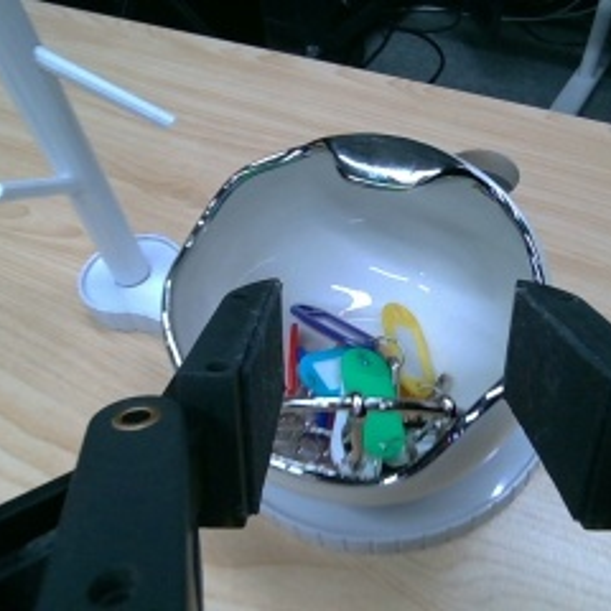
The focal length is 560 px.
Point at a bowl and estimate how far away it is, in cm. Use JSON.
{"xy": [365, 217], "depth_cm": 24.3}
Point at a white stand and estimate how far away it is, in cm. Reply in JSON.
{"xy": [120, 281], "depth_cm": 29.6}
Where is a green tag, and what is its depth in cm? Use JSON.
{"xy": [365, 367], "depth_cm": 21.7}
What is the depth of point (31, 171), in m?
0.39
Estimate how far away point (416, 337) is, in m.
0.24
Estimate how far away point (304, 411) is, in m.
0.20
